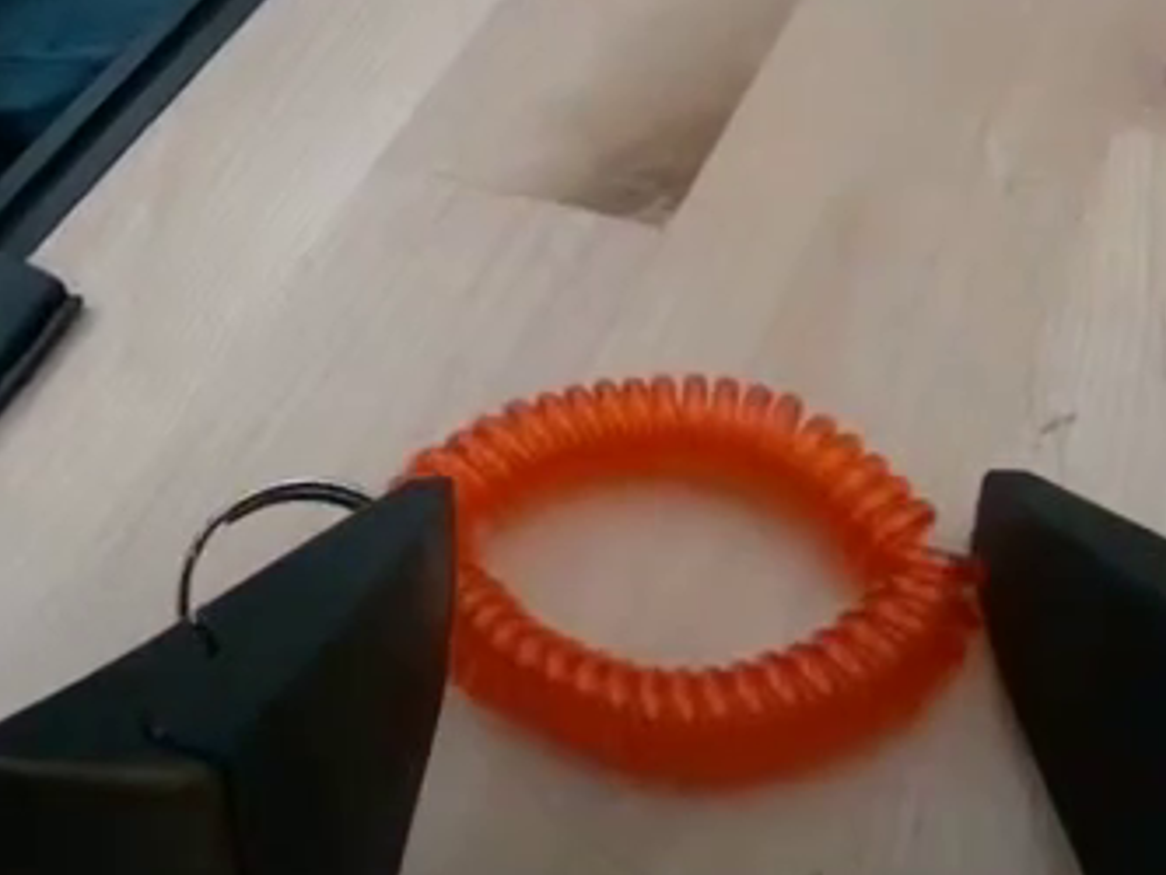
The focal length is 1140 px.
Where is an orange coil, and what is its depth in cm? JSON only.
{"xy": [695, 726], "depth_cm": 9.2}
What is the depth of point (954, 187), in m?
0.125
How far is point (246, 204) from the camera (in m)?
0.145
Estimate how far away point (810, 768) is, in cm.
9.3
